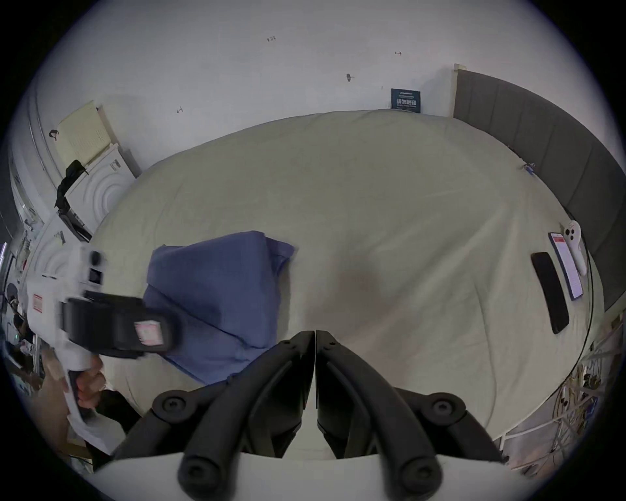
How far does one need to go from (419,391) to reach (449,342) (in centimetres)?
6.2

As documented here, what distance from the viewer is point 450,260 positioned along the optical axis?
20.3 centimetres

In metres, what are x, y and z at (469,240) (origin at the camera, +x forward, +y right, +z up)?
(0.213, 0.235, 0.016)

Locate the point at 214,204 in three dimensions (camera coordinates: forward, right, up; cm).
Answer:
(35.0, -21.0, 9.7)

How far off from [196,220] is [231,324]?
0.839ft

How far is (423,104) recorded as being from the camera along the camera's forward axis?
2.259 ft

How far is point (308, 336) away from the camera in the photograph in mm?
99

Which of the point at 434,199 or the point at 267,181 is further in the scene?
the point at 267,181

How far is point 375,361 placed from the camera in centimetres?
15.8

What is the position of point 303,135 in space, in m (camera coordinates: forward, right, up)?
(0.525, -0.031, 0.373)

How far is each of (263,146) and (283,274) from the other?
1.555 ft

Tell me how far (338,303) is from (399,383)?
0.110 m

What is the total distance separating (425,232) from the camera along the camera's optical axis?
0.236 m

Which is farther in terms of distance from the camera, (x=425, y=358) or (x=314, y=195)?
(x=314, y=195)

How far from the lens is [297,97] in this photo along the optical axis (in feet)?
2.410

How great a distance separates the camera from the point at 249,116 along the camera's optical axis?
805mm

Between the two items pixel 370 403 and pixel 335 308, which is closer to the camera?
pixel 370 403

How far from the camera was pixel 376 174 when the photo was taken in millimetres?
328

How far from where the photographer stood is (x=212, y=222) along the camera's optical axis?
0.315 meters

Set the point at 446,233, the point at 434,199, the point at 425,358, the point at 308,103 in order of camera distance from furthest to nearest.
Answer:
1. the point at 308,103
2. the point at 434,199
3. the point at 446,233
4. the point at 425,358

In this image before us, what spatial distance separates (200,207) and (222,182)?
0.307 feet

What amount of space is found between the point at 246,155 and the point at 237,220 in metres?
0.306

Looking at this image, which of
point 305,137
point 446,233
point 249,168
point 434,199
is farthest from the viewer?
point 305,137
